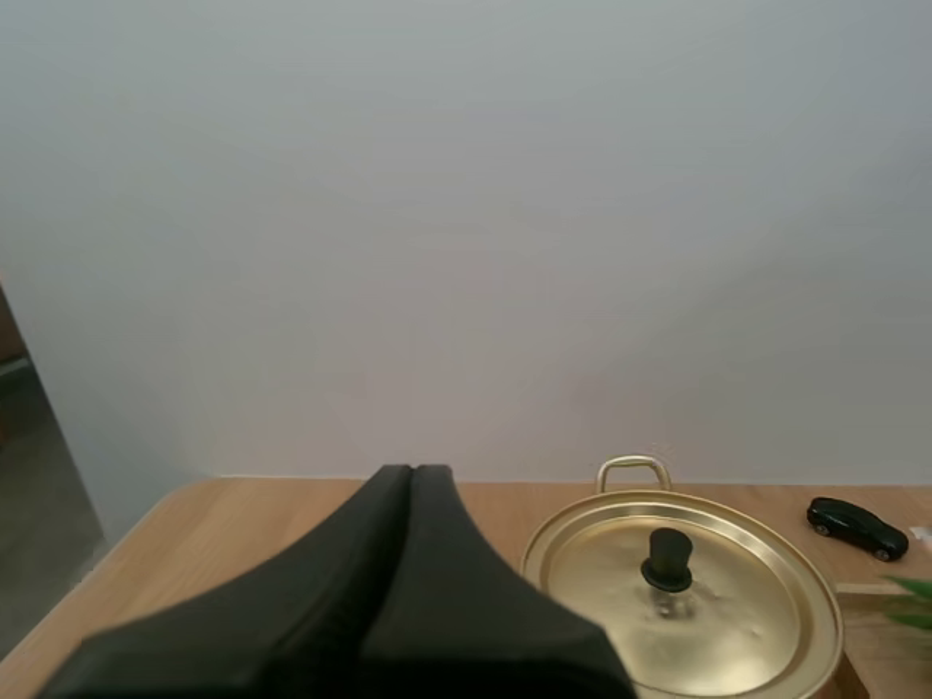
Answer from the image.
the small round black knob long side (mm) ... 34
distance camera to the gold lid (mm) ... 292
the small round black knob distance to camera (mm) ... 312
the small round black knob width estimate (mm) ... 21
